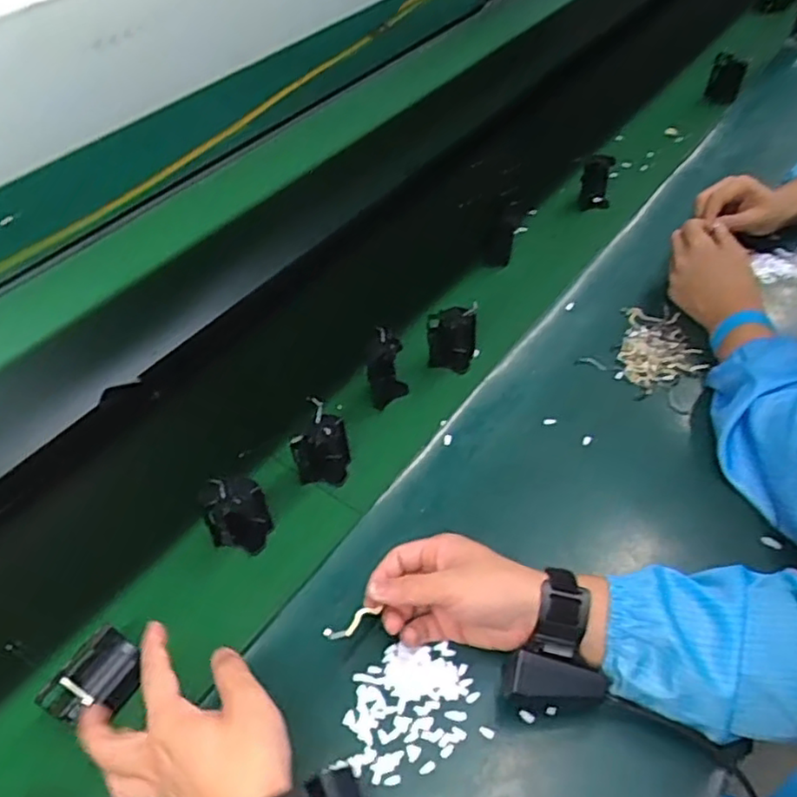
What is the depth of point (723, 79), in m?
1.021
